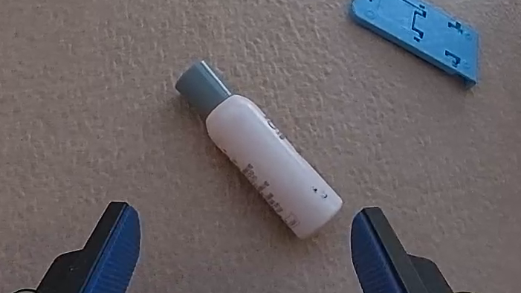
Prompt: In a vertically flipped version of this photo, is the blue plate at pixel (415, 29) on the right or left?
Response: right

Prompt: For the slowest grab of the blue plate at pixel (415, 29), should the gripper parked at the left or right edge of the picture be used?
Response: left

